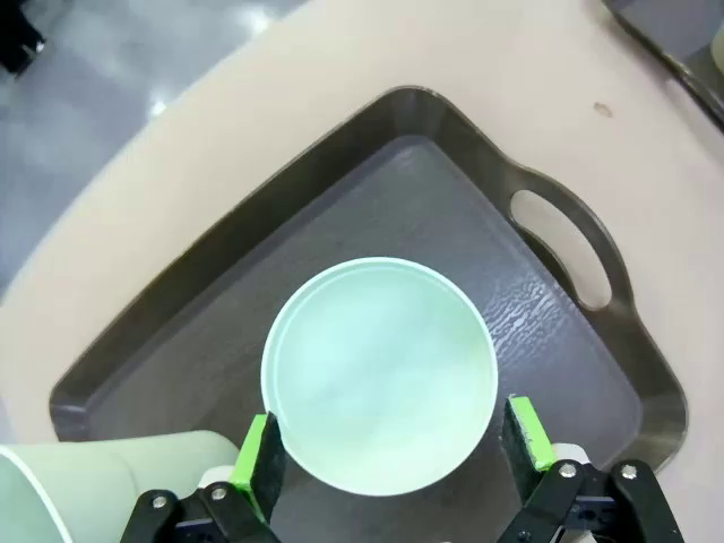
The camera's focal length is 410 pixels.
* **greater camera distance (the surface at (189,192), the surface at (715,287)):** The surface at (189,192)
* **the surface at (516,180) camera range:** 0.222 m
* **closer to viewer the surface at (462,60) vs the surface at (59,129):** The surface at (462,60)
